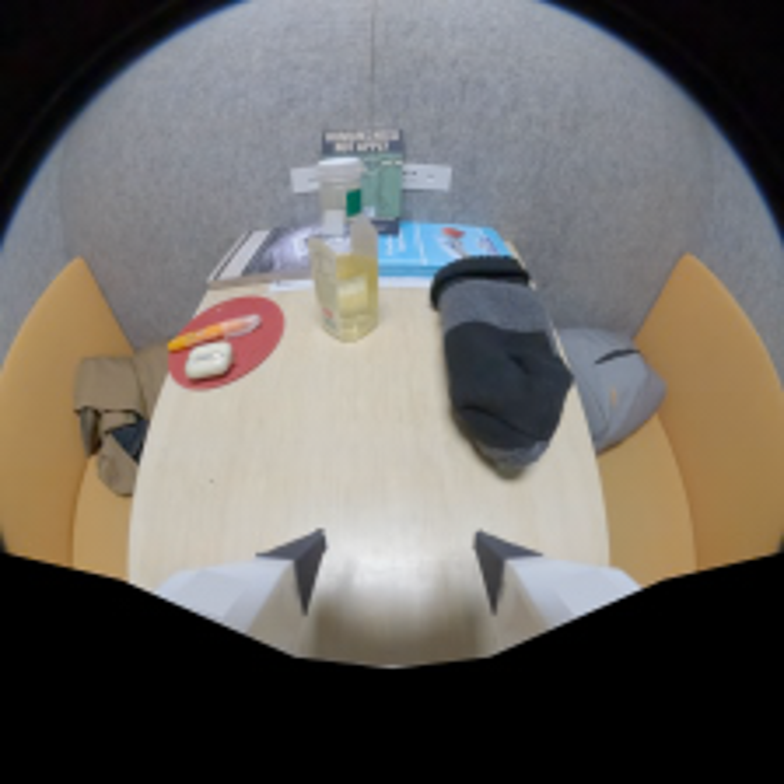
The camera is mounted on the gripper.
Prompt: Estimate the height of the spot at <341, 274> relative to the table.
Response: about 9.0 centimetres

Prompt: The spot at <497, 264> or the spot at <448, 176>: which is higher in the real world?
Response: the spot at <448, 176>

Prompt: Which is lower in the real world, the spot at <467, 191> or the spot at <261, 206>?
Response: the spot at <261, 206>

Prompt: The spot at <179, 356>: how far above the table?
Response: about 0.0 centimetres

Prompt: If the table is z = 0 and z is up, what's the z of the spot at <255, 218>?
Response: about 5.6 centimetres

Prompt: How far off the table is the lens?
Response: about 24.1 centimetres

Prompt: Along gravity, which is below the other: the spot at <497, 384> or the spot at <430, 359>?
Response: the spot at <430, 359>

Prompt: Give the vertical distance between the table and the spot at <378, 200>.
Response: about 8.7 centimetres

